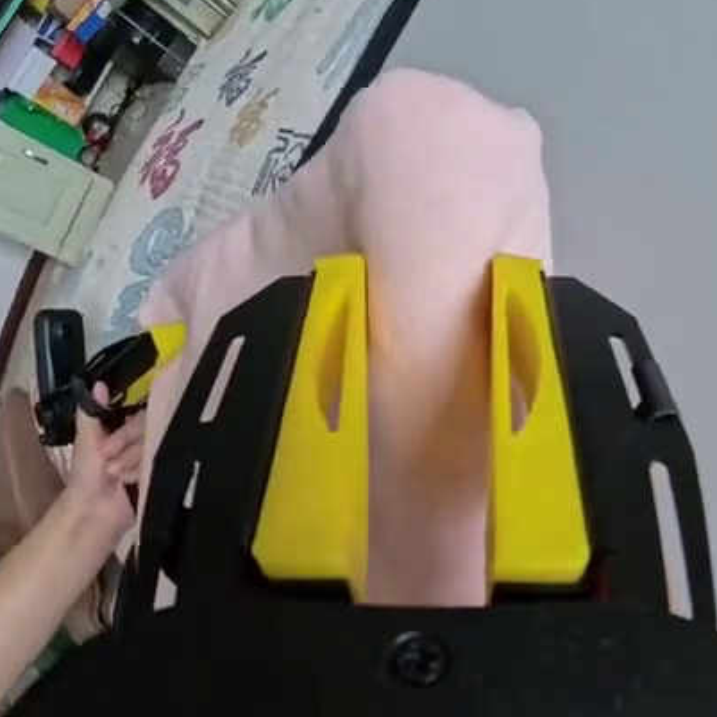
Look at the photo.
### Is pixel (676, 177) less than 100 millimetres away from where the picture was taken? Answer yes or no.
No

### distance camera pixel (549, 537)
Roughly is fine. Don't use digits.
Sixty-five millimetres

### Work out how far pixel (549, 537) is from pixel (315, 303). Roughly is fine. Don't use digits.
Sixty-four millimetres

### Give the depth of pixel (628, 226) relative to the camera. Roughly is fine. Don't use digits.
Two hundred twenty-six millimetres

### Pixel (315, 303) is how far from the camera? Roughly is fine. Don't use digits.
One hundred four millimetres

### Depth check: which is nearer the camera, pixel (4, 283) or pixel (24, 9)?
Pixel (24, 9)

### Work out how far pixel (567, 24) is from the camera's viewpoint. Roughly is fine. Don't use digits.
Two hundred eighty-two millimetres

